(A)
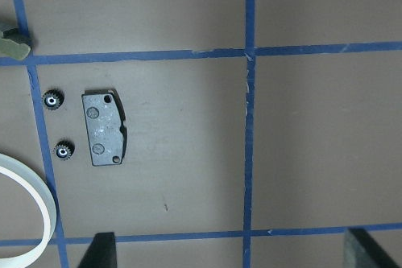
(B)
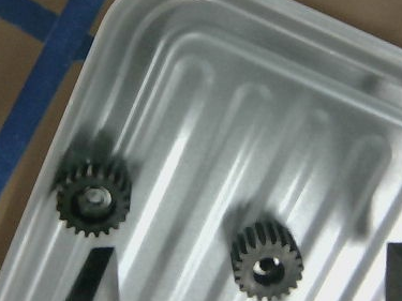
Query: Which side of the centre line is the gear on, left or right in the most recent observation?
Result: Right
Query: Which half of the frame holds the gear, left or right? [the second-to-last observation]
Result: Left
